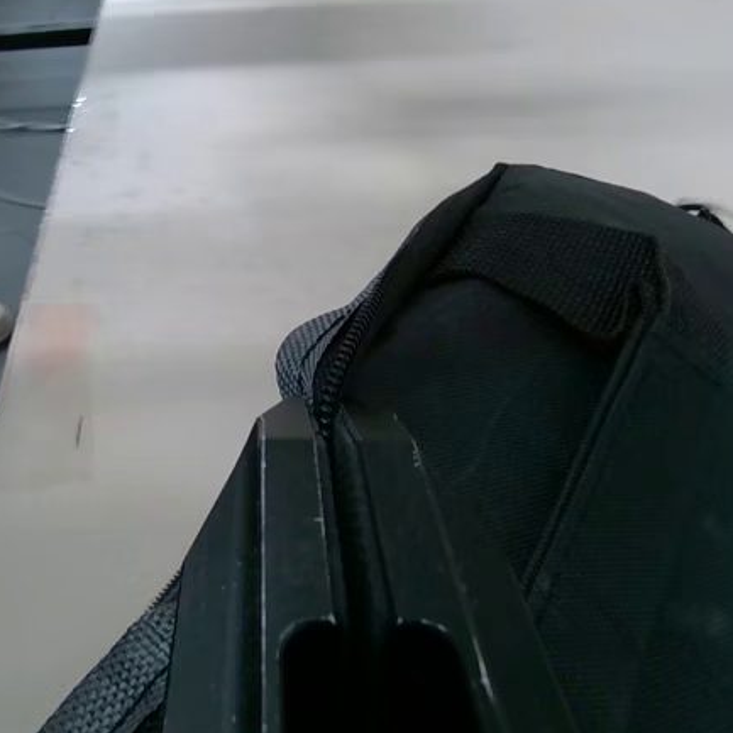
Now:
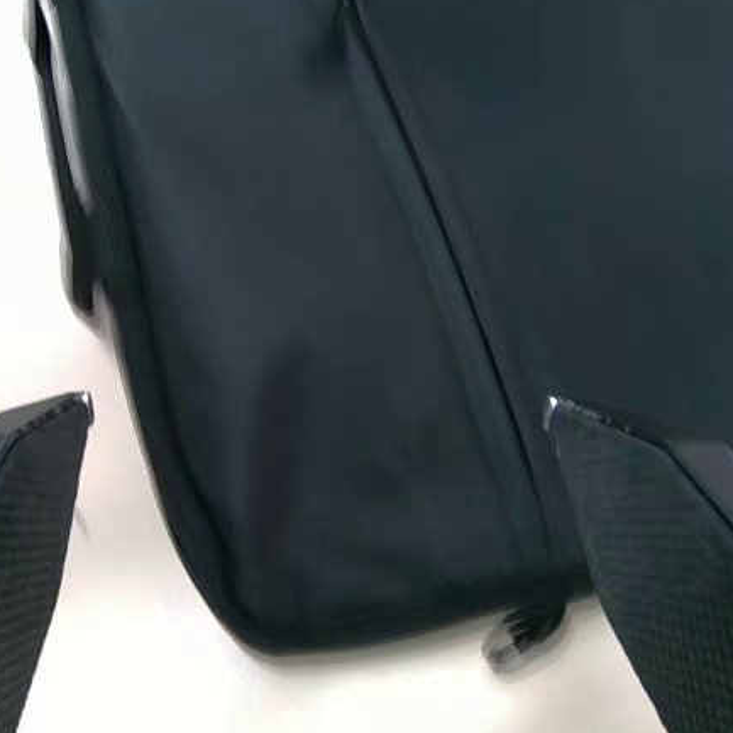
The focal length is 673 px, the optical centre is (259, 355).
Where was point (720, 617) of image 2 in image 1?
on the gripper
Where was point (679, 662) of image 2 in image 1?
on the gripper
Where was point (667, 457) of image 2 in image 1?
on the gripper
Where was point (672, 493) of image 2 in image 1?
on the gripper
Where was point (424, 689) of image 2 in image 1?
out of view
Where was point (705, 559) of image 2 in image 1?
on the gripper
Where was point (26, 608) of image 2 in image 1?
on the gripper
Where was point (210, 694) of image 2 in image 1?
out of view
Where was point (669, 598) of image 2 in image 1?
on the gripper
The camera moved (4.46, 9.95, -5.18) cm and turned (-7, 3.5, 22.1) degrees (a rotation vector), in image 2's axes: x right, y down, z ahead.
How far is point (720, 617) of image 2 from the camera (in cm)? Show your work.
In image 1: it moves with the camera, so can't triangulate
Depth ≈ 6.5 cm
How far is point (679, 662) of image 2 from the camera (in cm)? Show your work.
In image 1: it moves with the camera, so can't triangulate
Depth ≈ 7.2 cm
